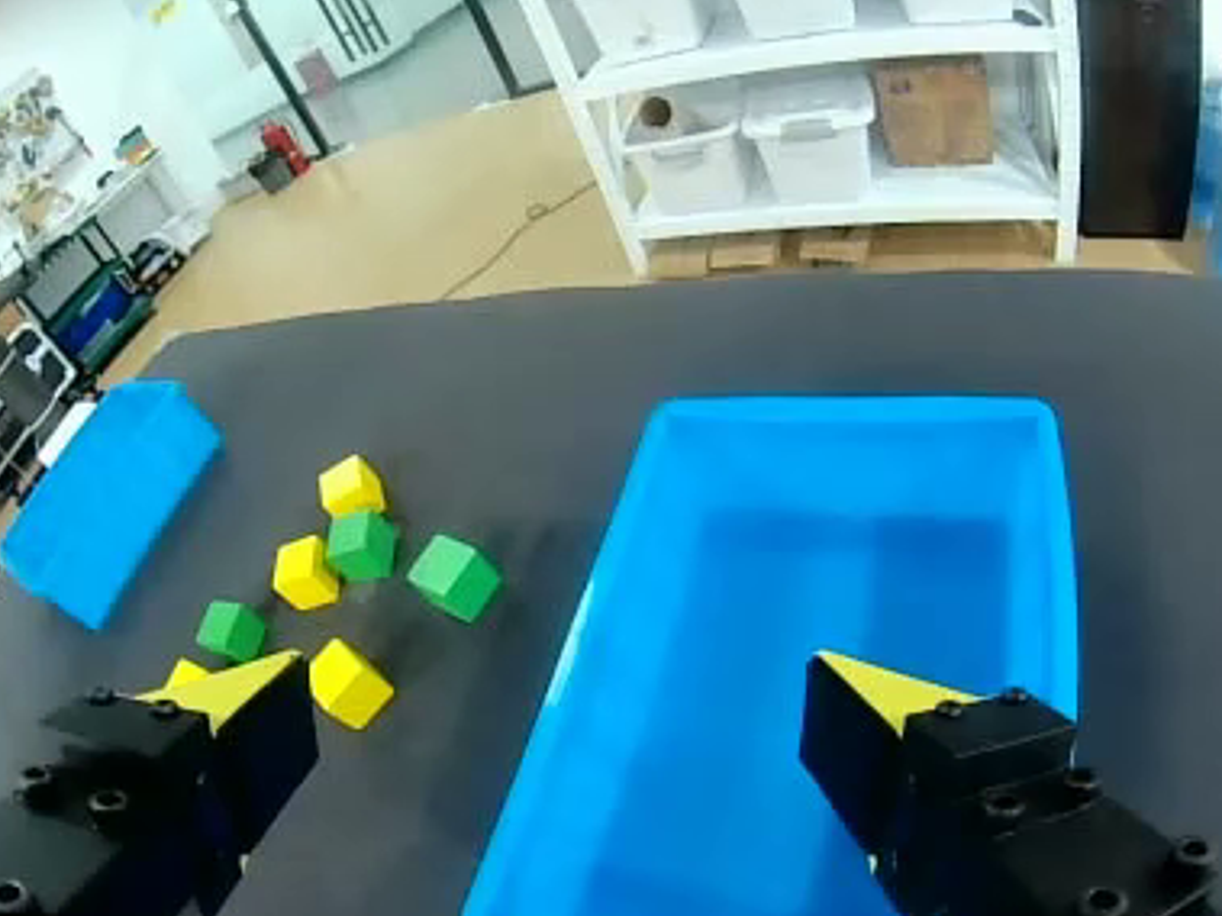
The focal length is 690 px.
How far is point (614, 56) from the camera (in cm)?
137.5
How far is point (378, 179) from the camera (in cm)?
329.8
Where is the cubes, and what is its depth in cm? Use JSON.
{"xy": [449, 582], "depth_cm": 32.9}
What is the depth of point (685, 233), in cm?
163.8
